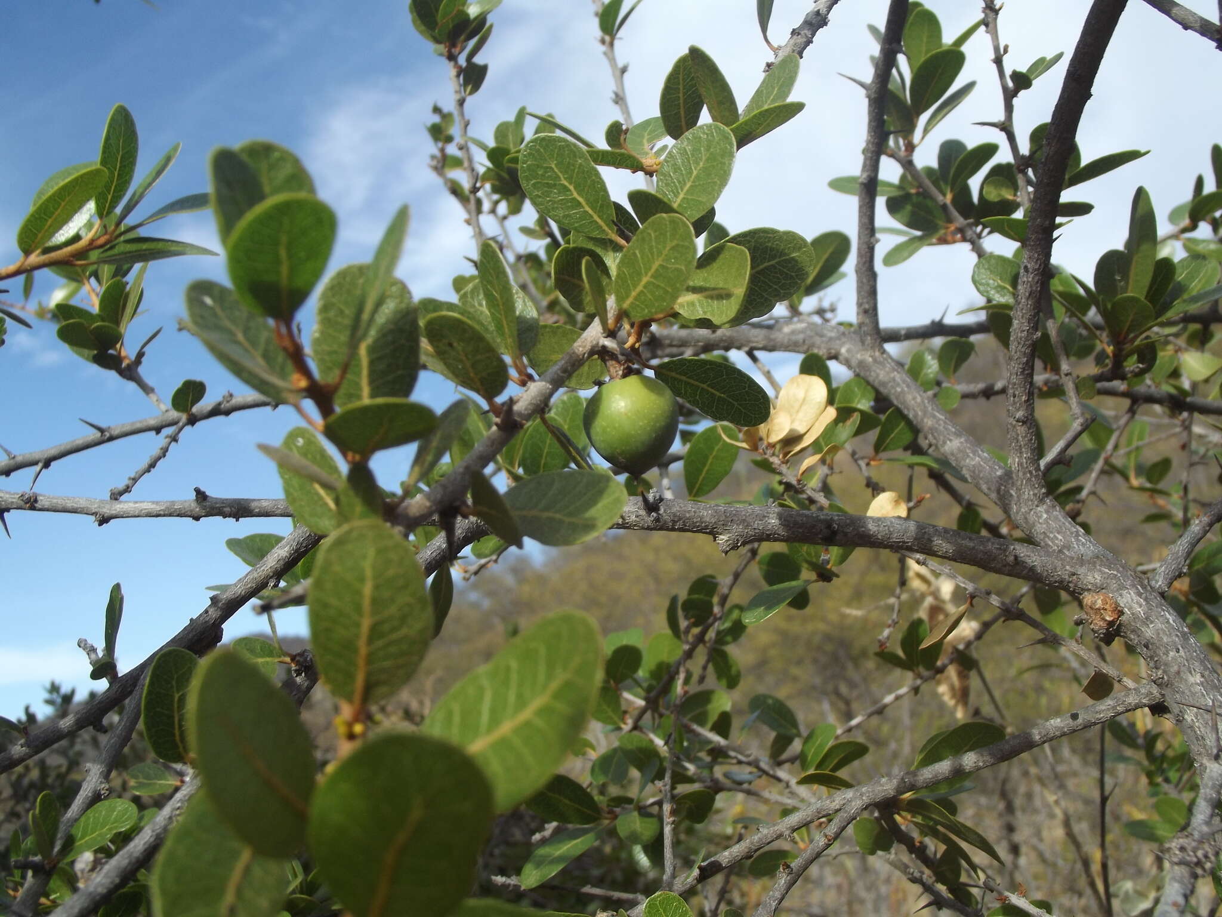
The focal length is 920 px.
The extra depth of pixel (x=1185, y=681) over the green leaf seen at (x=250, y=752) is 119 mm.
The green fruit seen at (x=632, y=422) appears at a camera distance of 207 mm.
From the viewpoint, pixel (x=292, y=385) is farther than pixel (x=383, y=751) by approximately 37 mm.
